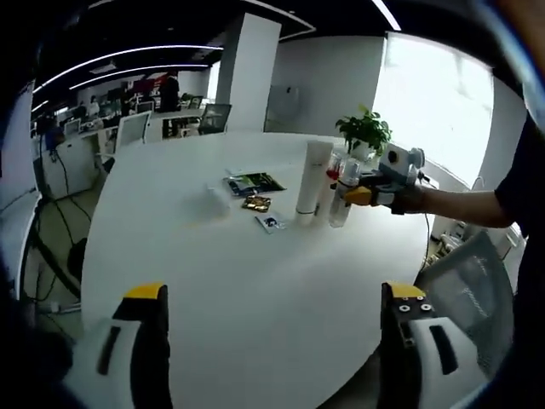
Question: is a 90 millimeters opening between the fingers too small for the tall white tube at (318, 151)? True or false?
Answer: false

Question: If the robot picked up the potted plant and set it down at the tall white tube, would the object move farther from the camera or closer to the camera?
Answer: closer

